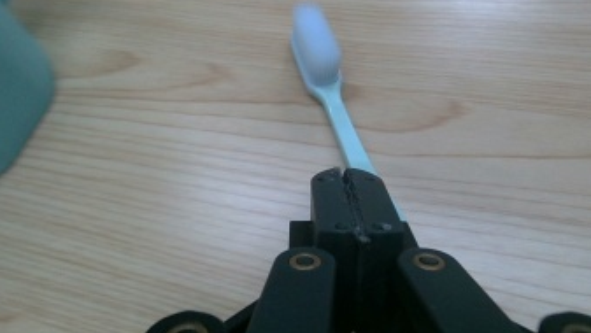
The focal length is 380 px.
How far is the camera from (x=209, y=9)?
0.151m

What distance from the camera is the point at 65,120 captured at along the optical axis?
14.0 centimetres

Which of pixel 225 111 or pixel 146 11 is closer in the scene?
pixel 225 111

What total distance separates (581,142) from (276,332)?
0.110 meters

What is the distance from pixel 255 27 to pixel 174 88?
0.037 metres

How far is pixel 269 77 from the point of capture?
5.31 inches

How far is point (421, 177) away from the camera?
113 mm

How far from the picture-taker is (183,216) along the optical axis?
0.392 ft

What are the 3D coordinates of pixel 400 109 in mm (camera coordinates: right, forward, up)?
(34, 123, 18)

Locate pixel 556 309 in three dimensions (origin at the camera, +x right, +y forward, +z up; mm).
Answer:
(68, 95, -37)

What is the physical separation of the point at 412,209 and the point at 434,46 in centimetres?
5.9

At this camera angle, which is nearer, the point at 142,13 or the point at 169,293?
the point at 169,293

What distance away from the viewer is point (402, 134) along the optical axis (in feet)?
0.393

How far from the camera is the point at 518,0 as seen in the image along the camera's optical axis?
0.437 feet

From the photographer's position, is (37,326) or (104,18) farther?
(104,18)

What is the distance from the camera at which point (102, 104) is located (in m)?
0.141

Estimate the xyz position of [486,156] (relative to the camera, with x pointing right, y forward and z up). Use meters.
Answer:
(0.058, 0.113, 0.003)

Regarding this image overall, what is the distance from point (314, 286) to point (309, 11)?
0.099 m

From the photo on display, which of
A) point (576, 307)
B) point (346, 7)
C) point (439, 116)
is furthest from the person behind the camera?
point (346, 7)

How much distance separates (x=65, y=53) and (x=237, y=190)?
93 millimetres

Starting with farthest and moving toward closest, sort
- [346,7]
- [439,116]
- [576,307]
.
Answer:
[346,7] > [439,116] > [576,307]

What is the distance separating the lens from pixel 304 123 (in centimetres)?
12.6

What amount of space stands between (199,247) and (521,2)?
138 millimetres
